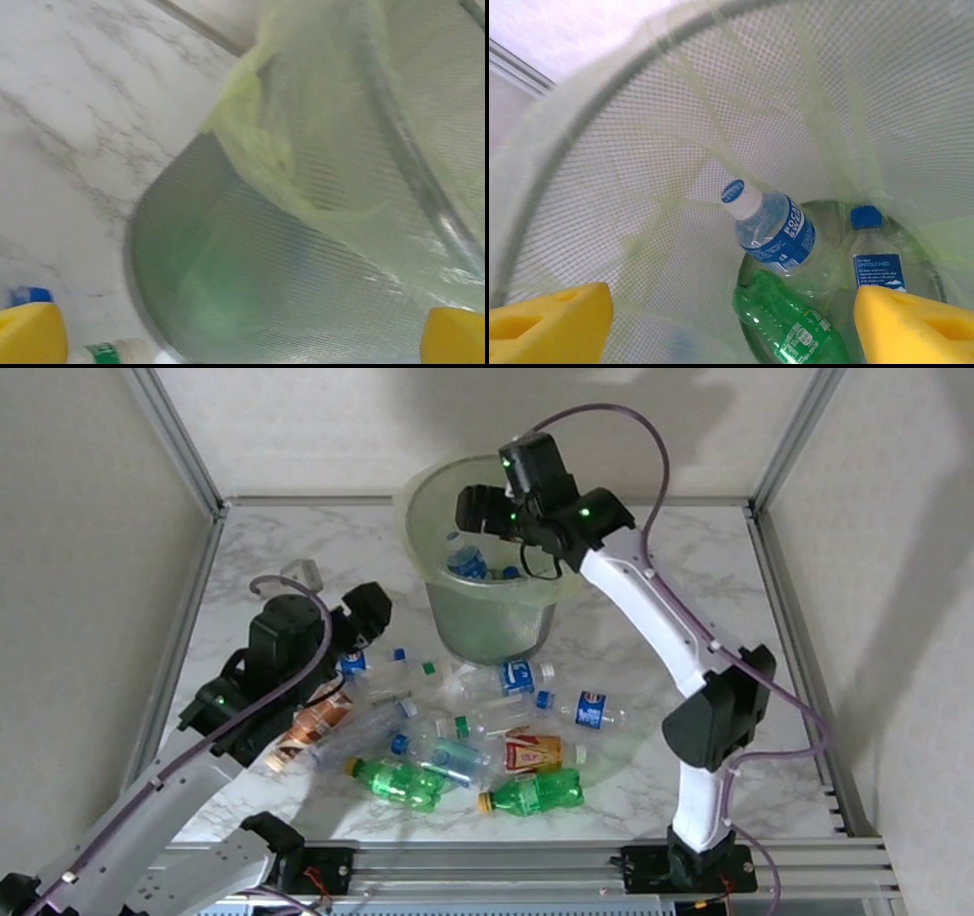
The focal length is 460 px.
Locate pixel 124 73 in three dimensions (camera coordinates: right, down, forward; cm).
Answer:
(-12.4, -11.3, 48.0)

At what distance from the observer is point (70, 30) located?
45.9 centimetres

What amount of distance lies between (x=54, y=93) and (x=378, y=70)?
1.086 feet

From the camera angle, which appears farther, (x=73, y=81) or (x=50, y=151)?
(x=73, y=81)

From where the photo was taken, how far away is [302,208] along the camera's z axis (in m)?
0.22

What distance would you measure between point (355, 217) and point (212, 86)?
403 mm

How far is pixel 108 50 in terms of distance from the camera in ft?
1.57

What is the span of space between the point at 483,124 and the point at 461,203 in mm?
243

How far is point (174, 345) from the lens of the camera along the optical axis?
36.6 centimetres

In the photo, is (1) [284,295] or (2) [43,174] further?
(2) [43,174]

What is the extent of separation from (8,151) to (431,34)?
0.35m

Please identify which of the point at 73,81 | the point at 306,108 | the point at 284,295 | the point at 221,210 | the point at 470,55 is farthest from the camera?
the point at 73,81

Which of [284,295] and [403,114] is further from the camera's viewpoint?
[284,295]

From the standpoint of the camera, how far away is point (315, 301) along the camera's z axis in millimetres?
247

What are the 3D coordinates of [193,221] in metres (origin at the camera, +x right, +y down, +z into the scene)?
(-0.033, 0.026, 0.308)

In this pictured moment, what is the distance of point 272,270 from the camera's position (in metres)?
0.26

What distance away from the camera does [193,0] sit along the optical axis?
0.59 meters

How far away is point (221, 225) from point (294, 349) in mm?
92

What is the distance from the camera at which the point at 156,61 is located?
0.52 meters

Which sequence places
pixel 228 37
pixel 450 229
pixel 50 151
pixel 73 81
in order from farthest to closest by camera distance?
pixel 228 37 → pixel 73 81 → pixel 50 151 → pixel 450 229

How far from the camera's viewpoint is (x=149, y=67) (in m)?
0.51

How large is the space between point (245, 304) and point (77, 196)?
0.19 meters

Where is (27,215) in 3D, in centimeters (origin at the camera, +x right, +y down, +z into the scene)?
(-16.8, 2.6, 35.7)
